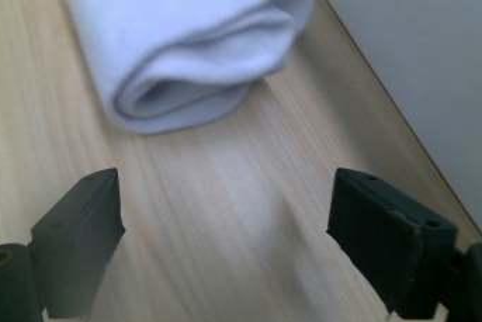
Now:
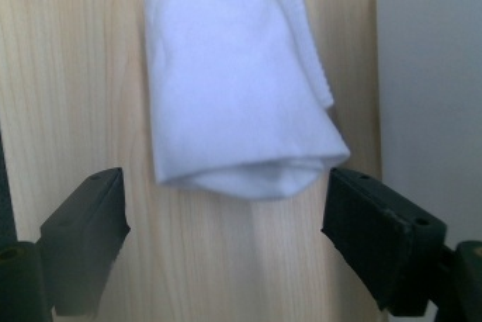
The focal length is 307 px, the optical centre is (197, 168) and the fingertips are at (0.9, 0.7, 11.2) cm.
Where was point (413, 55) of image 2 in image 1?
out of view
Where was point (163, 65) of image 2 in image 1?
out of view
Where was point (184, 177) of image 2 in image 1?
[133, 74]
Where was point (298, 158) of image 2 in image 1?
[258, 9]
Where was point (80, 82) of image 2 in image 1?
[4, 61]
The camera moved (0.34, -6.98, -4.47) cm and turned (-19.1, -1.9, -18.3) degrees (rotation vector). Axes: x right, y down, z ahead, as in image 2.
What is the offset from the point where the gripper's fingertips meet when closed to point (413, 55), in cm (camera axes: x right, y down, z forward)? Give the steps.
Same point in image 1: out of view, so can't triangulate
Depth ≈ 13.9 cm
Right of the camera = (x - centre x) * depth / focal length = (413 - 197) * 13.9 / 307 = 9.8 cm
Down from the camera = (y - centre y) * depth / focal length = (55 - 168) * 13.9 / 307 = -5.1 cm
Offset = (right, down, depth) - fingertips = (9.8, -5.1, 13.9) - (0.9, 0.7, 11.2) = (8.9, -5.8, 2.7) cm
If I closed now, would that point be between the fingertips? no
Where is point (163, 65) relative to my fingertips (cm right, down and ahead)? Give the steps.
Same point in image 1: out of view, so can't triangulate
Depth ≈ 13.2 cm
Right of the camera = (x - centre x) * depth / focal length = (163 - 197) * 13.2 / 307 = -1.5 cm
Down from the camera = (y - centre y) * depth / focal length = (65 - 168) * 13.2 / 307 = -4.4 cm
Offset = (right, down, depth) - fingertips = (-1.5, -4.4, 13.2) - (0.9, 0.7, 11.2) = (-2.4, -5.1, 2.0) cm
If I closed now, would that point be between the fingertips? no
